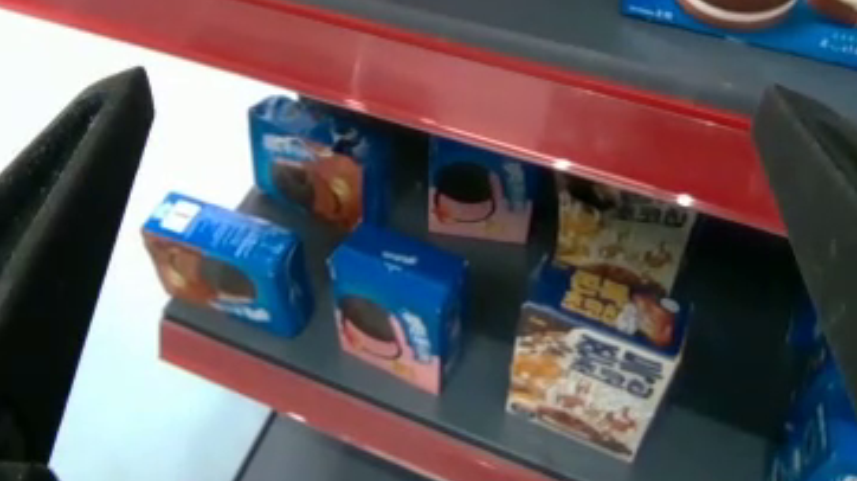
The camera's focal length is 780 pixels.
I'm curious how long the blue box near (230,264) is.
The overall length of the blue box near (230,264) works out to 6.0 inches.

